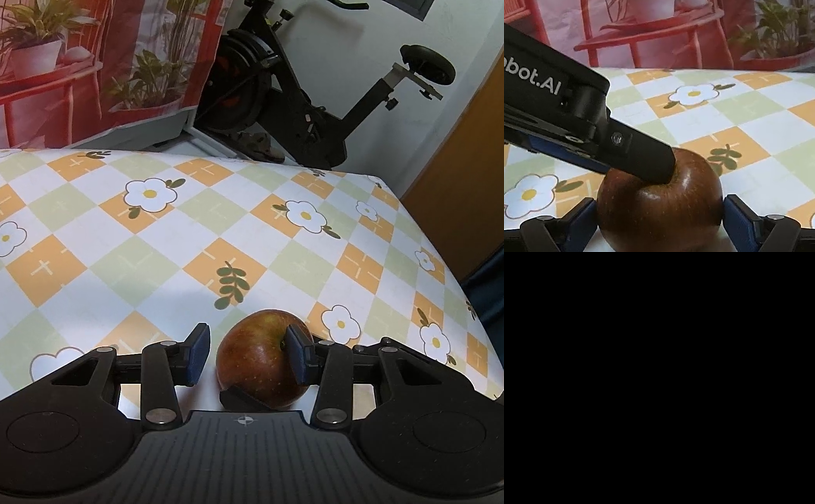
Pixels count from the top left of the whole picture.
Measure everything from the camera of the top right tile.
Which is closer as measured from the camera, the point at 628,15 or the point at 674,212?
the point at 674,212

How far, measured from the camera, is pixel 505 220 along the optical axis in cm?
21.3

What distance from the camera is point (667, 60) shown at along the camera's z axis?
91.9cm

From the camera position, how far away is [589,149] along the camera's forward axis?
0.105 m

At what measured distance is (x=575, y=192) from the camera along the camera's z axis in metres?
0.231

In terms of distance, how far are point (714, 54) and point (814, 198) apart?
82.3 cm

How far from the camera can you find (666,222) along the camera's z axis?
0.375 ft

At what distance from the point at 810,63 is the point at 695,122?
945mm

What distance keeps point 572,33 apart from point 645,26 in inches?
8.26

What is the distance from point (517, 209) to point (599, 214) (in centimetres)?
13.5

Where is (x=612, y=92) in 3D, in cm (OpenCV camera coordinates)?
(-6.0, -4.3, 39.4)

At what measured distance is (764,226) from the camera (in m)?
0.096

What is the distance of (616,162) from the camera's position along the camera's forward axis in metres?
0.116

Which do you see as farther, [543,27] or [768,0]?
[768,0]

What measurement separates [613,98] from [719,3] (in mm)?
652

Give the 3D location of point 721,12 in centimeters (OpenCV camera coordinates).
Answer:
(19.1, -34.7, 89.2)

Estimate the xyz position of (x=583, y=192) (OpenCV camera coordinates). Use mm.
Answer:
(-58, 51, 229)

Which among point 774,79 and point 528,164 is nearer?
point 528,164

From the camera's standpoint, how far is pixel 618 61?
2.923ft

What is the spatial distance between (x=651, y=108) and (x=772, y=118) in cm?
12.8

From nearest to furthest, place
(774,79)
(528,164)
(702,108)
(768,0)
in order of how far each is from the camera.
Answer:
(528,164) < (702,108) < (774,79) < (768,0)

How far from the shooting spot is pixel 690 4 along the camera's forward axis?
85.8 cm

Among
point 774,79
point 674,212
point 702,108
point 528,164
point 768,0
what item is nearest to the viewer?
point 674,212
